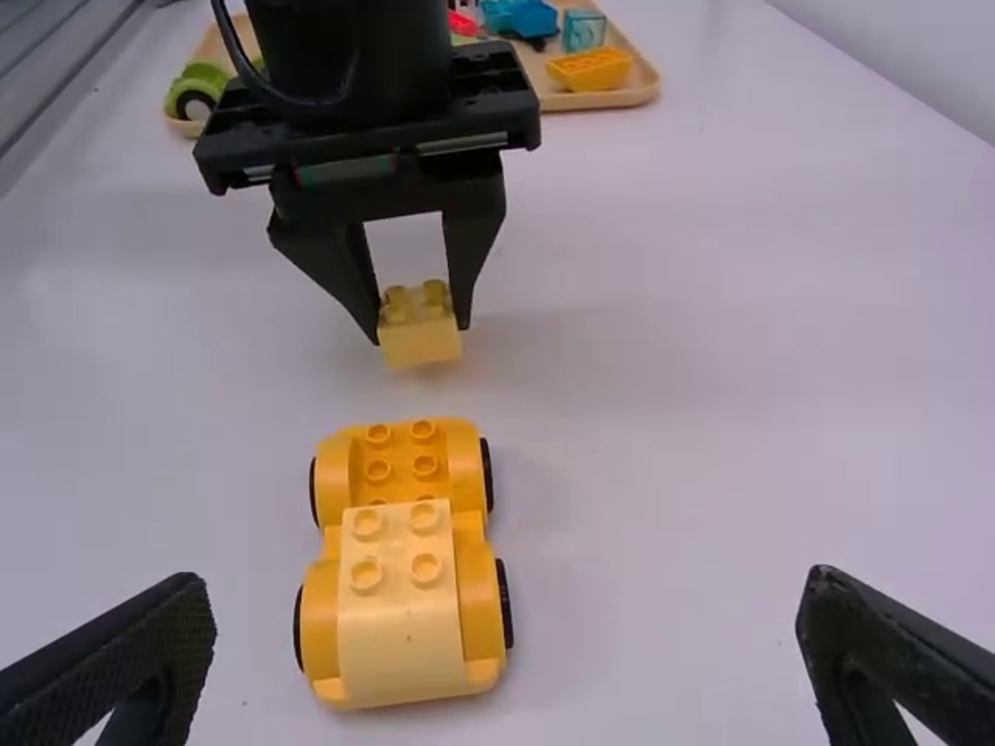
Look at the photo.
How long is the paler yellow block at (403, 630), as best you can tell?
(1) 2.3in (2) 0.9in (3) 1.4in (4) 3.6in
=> (4) 3.6in
